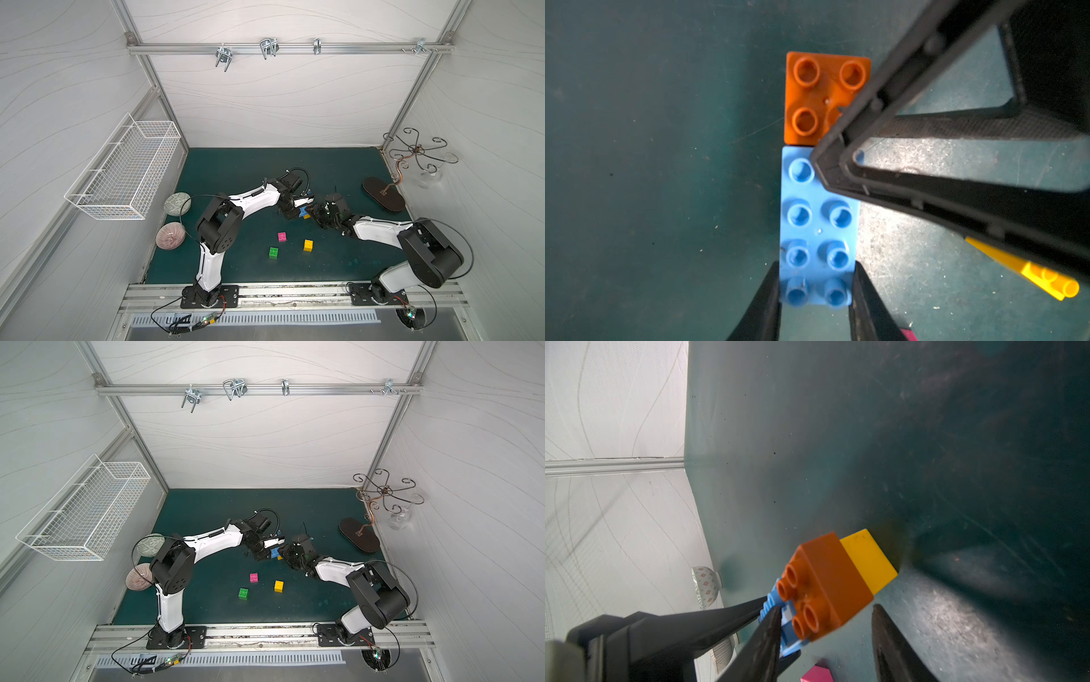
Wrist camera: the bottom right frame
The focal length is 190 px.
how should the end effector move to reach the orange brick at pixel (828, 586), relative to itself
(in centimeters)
0.3 cm right, 2.9 cm up, 0.8 cm back

